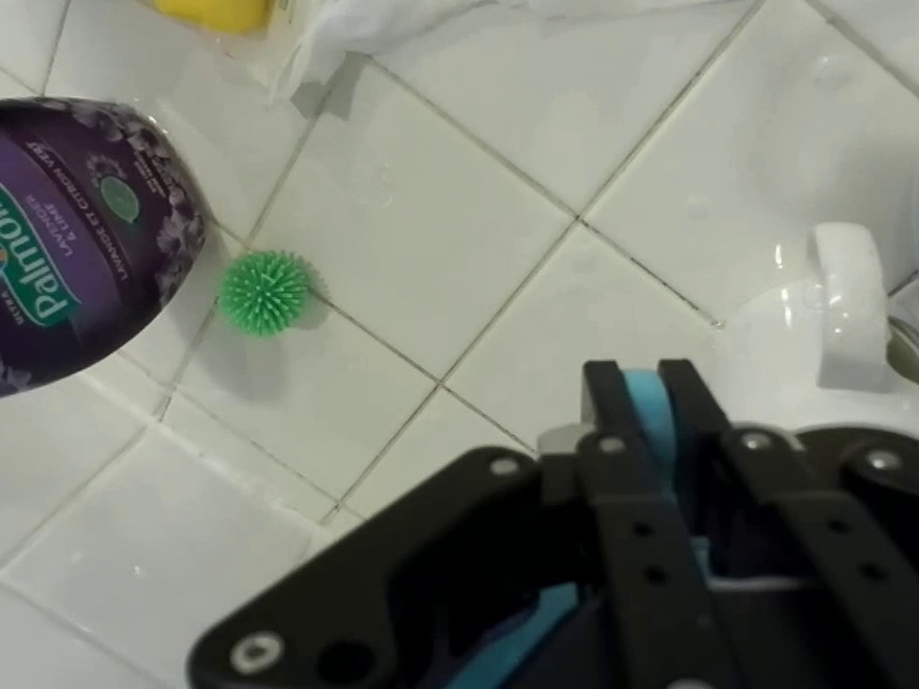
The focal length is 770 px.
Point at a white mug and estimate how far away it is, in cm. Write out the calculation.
Location: (820, 368)
Opposite edges: (843, 425), (876, 249)
Apparent size = sqrt((876 - 843)^2 + (425 - 249)^2) = 179 px
Real size ≈ 5.5 cm
Distance = focal length * real size / apparent size = 770 * 5.5 / 179 = 23.7 cm
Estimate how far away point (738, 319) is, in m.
0.305
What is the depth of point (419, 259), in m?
0.342
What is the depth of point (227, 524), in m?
0.422
